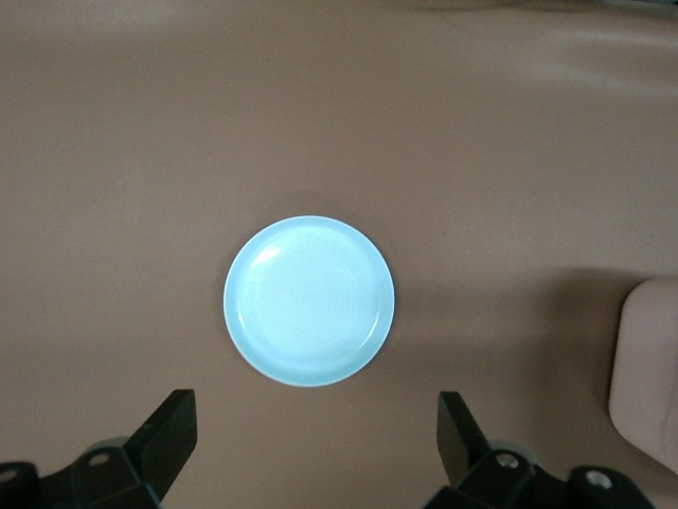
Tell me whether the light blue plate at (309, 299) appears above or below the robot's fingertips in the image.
Above
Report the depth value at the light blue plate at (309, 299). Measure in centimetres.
46.1 centimeters
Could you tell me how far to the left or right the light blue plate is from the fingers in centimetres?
Left: 2.7 centimeters
